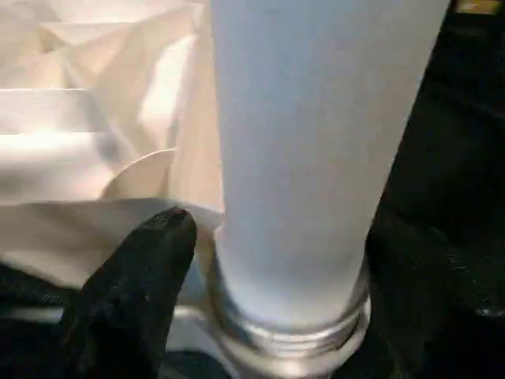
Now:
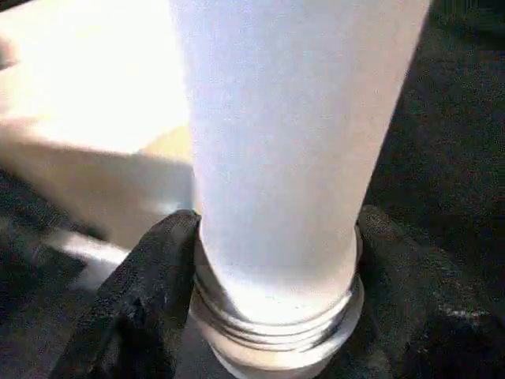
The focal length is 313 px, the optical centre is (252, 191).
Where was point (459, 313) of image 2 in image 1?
on the gripper
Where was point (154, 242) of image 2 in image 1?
on the gripper
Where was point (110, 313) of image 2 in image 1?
on the gripper
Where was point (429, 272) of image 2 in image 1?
on the gripper
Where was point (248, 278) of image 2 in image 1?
moved
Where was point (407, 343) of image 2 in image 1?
on the gripper
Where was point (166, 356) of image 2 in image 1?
on the gripper
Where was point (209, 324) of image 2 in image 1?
on the gripper
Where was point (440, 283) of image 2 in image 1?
on the gripper
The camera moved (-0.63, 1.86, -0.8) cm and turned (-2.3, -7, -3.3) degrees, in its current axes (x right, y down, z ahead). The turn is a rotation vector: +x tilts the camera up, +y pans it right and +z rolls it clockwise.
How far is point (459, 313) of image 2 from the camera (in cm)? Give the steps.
Match in image 1: it moves with the camera, so can't triangulate
Depth by eye: about 5.8 cm
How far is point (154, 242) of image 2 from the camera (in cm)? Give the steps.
Match in image 1: it moves with the camera, so can't triangulate
Depth by eye: about 7.7 cm
